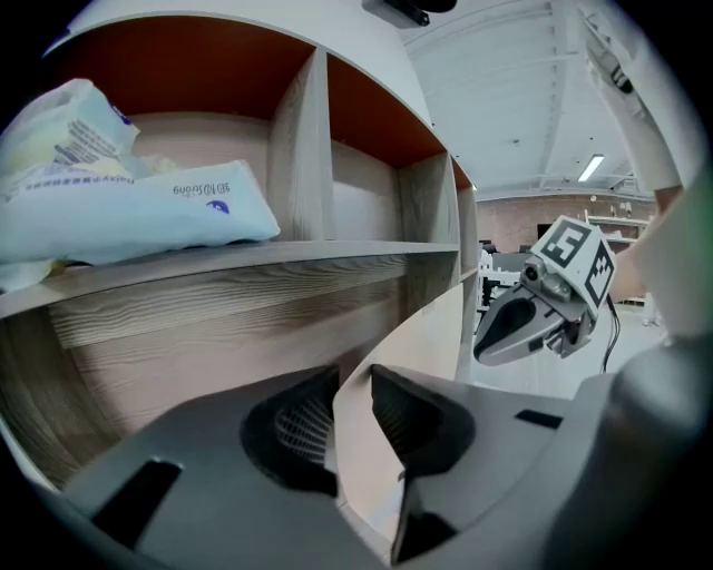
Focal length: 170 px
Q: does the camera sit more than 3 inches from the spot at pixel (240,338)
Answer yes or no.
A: yes
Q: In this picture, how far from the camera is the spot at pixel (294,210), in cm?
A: approximately 13.1 centimetres
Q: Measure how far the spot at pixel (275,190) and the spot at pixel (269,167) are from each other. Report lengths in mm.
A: approximately 50 millimetres
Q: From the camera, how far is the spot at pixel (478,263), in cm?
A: approximately 47.4 centimetres
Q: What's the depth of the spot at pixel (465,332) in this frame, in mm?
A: approximately 536 millimetres
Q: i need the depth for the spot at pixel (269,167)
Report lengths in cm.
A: approximately 17.3 centimetres
